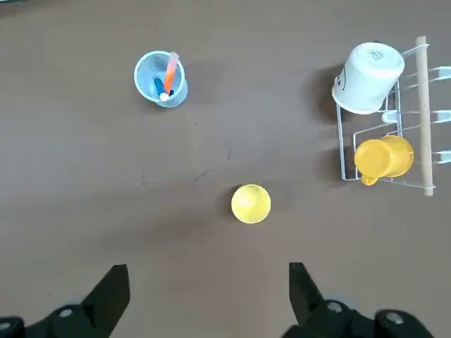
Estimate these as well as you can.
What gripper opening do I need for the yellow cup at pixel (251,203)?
7.7cm

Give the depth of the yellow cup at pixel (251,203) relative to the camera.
54.5cm

